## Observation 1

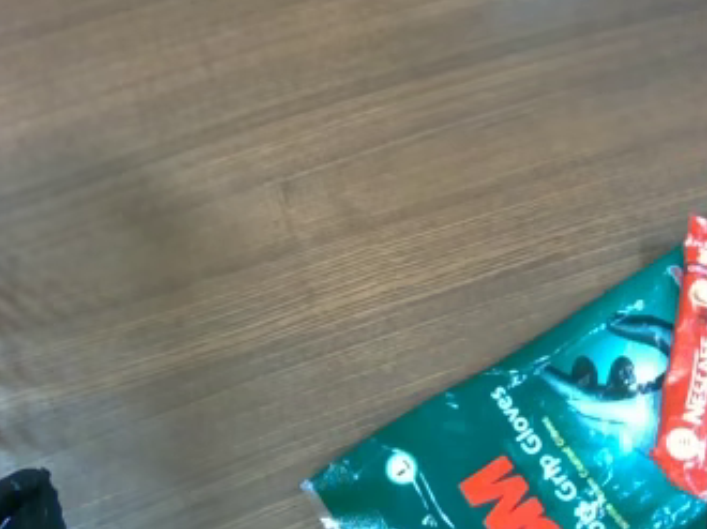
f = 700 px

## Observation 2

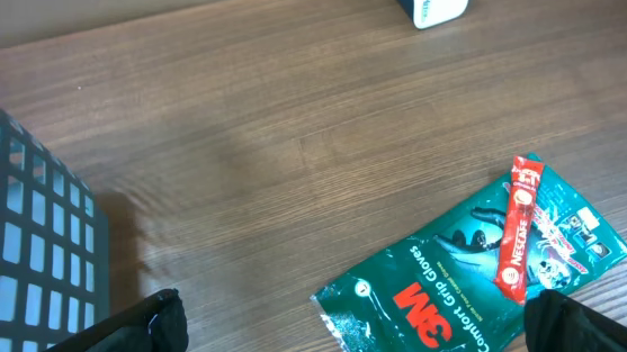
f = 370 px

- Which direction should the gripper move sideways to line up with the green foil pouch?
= right
